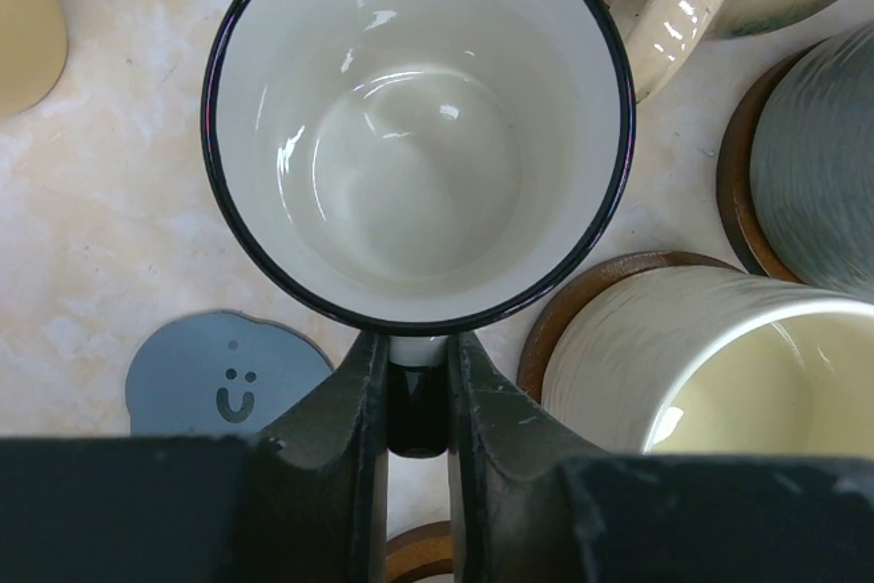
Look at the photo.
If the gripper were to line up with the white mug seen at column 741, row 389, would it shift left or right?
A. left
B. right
B.
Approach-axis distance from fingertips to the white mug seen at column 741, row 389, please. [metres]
0.024 m
